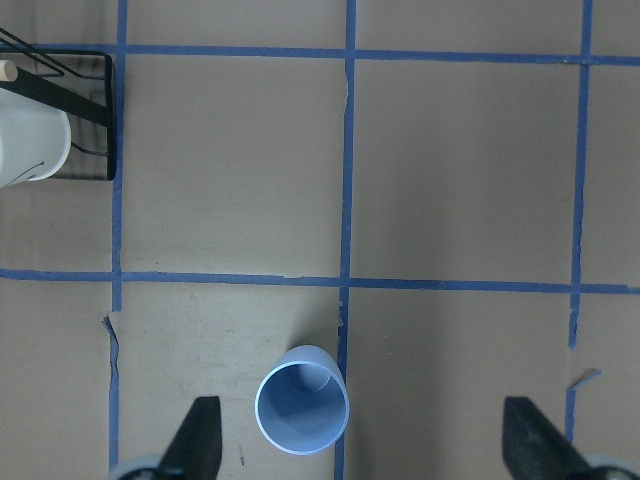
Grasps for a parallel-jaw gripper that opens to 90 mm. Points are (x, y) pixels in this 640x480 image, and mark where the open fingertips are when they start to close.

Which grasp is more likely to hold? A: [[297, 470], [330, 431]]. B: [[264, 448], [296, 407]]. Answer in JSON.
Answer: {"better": "B", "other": "finger_hits_object"}

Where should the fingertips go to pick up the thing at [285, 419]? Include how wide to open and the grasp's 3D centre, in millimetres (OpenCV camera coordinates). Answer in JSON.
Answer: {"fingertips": [[252, 391], [355, 408]], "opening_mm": 90, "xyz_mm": [-17, 139, 399]}

